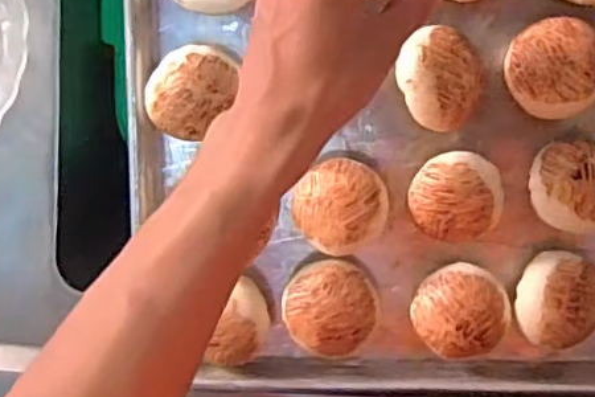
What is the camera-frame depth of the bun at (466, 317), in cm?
47.2
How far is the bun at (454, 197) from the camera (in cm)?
46.1
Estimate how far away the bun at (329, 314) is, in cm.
47.4
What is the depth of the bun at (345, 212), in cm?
46.3
